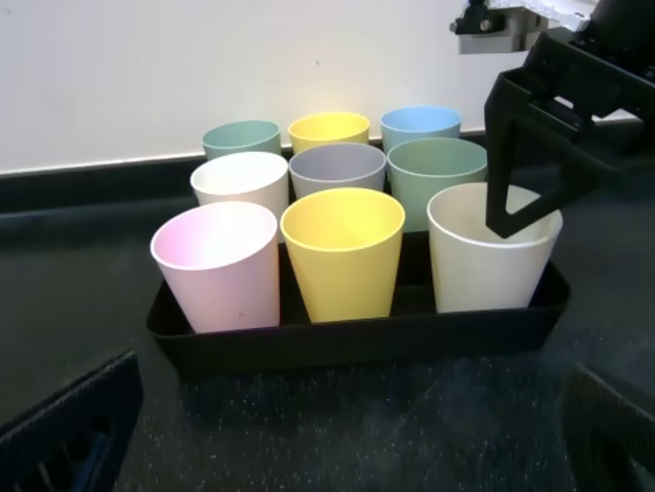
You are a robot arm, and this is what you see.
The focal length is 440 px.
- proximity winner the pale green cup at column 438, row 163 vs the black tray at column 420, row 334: The black tray.
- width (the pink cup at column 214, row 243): 0.07 m.
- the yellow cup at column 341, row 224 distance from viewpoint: 0.30 m.
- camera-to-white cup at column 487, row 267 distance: 0.24 m.
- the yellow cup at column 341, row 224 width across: 0.06 m.
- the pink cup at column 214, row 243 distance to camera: 0.29 m.
